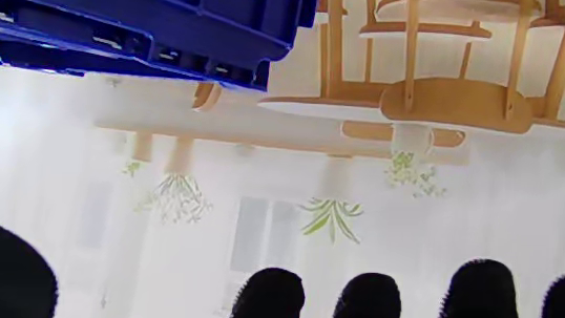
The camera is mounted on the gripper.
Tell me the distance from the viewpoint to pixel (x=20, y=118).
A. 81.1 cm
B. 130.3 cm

A

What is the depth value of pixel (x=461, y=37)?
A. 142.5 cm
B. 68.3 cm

B

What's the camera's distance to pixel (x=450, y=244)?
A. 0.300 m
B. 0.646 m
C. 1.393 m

B

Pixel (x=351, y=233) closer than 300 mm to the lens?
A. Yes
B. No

B

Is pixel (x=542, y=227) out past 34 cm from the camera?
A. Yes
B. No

A

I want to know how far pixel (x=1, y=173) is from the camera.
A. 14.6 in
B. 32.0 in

B

